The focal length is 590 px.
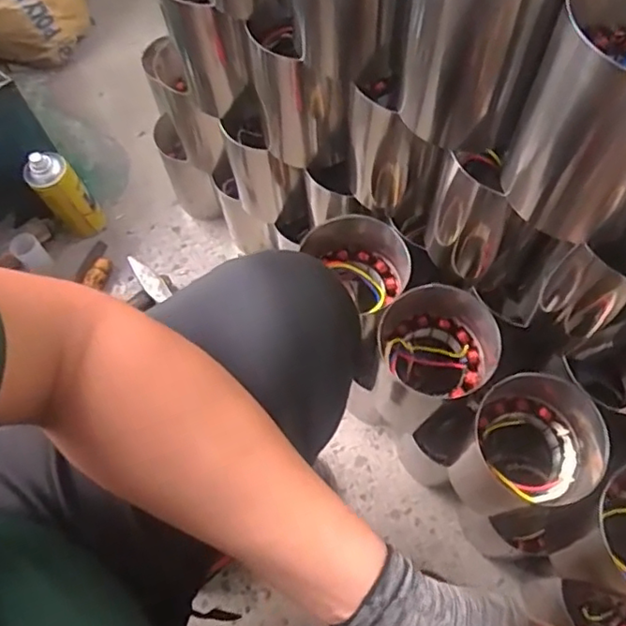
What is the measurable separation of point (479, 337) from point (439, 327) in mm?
47

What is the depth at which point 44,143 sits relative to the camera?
0.86m

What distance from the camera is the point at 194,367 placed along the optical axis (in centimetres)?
36.2

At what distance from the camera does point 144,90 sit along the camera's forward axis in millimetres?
1121

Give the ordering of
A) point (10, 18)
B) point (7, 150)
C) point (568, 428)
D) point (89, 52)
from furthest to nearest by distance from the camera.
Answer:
point (89, 52) > point (10, 18) > point (7, 150) > point (568, 428)

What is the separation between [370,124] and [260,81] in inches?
5.33

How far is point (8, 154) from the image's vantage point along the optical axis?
83.7 centimetres

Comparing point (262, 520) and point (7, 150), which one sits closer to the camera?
point (262, 520)

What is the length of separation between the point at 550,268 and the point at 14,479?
480 mm

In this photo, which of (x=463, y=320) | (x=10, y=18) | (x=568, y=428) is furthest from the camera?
(x=10, y=18)

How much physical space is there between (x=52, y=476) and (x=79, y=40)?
101.1cm

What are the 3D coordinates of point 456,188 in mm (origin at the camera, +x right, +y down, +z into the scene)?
(140, -121, 555)

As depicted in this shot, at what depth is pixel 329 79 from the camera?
1.798 ft

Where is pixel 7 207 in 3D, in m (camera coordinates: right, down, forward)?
(-0.461, -0.162, 0.909)

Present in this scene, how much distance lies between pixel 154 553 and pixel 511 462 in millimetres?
479

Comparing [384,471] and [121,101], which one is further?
[121,101]

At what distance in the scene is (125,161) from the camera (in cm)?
107.4

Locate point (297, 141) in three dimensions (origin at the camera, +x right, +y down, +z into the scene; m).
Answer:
(-0.017, -0.197, 0.662)

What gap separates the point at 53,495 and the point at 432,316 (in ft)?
1.37

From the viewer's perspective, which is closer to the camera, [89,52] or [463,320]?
[463,320]

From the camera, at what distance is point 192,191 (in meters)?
1.00

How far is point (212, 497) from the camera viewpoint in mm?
354

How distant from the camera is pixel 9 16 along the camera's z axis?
105.4cm
